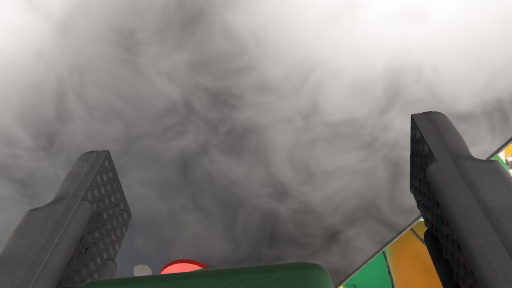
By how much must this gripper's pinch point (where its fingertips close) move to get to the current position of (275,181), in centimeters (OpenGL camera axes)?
(1.5, -2.5, -26.3)

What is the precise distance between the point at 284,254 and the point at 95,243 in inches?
13.54

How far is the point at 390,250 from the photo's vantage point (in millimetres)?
1054

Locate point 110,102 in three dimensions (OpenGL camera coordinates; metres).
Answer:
(-0.117, 0.033, -0.386)

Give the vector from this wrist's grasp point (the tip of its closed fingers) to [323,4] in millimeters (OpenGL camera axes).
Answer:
(46, 107, -185)

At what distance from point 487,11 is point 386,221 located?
0.20 metres

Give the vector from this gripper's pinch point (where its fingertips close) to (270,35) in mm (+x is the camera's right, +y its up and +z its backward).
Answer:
(9, 88, -197)

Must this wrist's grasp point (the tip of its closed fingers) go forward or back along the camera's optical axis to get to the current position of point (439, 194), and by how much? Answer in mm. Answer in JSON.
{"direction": "back", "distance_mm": 44}

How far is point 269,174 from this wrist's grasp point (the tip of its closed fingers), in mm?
260

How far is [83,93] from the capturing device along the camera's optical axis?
0.38 meters

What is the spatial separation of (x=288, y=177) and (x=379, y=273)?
835 mm

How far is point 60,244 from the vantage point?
0.12 m

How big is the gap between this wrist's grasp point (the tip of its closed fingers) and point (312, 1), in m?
0.22

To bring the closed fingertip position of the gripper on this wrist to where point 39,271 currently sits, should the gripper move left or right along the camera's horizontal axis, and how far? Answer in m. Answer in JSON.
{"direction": "left", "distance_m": 0.051}

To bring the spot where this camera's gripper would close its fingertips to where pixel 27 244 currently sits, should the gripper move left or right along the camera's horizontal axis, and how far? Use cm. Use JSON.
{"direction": "left", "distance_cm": 5.7}

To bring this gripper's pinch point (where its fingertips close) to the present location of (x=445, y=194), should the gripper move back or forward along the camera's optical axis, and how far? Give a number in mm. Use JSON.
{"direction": "back", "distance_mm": 46}

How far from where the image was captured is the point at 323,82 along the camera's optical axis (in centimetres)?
37.3

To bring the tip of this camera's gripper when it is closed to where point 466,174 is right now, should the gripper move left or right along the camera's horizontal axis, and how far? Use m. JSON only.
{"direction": "right", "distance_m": 0.048}

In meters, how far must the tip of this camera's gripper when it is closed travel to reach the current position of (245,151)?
0.25

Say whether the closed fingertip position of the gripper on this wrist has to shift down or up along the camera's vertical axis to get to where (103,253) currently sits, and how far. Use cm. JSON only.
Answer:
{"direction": "down", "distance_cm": 2.4}
